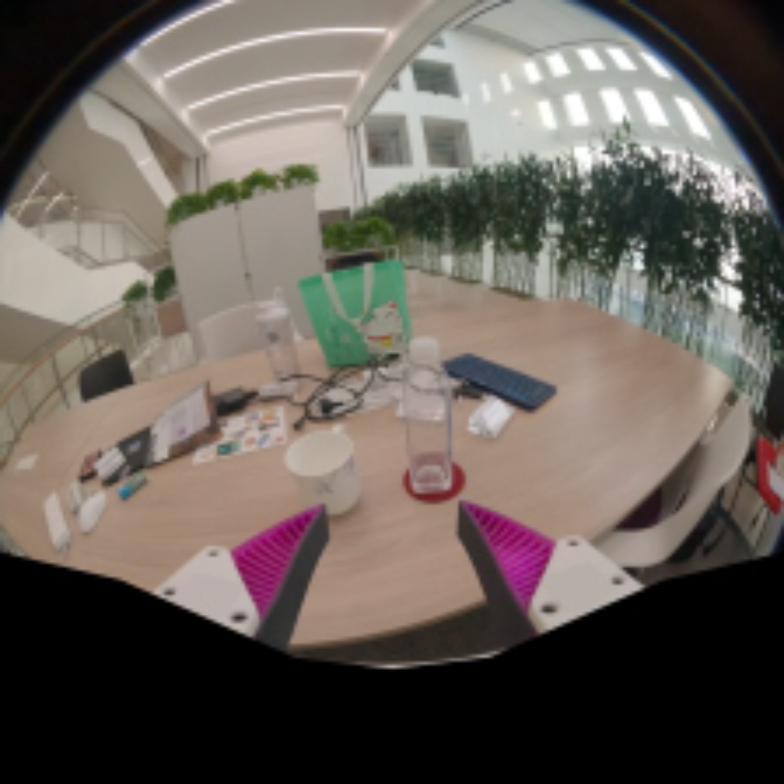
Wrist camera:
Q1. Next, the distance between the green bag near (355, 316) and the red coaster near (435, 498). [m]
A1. About 0.515 m apart.

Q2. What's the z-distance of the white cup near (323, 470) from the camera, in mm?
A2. The white cup near (323, 470) sits about 368 mm away.

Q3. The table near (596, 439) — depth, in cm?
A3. About 45.4 cm from the camera.

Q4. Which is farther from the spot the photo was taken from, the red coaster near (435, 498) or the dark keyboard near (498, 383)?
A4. That's the dark keyboard.

